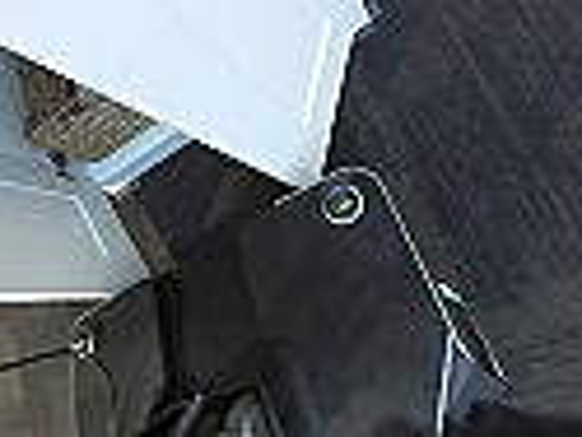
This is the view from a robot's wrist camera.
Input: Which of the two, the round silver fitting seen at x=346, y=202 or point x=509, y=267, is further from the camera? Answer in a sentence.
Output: Of the round silver fitting seen at x=346, y=202 and point x=509, y=267, the camera is farther from point x=509, y=267.
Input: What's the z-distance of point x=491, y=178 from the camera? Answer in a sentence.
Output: Point x=491, y=178 is at a depth of 72.9 cm.
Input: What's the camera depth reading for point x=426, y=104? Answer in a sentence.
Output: The picture puts point x=426, y=104 at a depth of 79.6 cm.
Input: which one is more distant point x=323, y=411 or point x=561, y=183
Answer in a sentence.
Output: As for point x=323, y=411 and point x=561, y=183, the farther away is point x=561, y=183.
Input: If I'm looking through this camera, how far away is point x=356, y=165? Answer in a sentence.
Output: From the lens, point x=356, y=165 is about 83.8 cm away.
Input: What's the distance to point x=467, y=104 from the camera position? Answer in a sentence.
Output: The camera is separated from point x=467, y=104 by 76.5 cm.
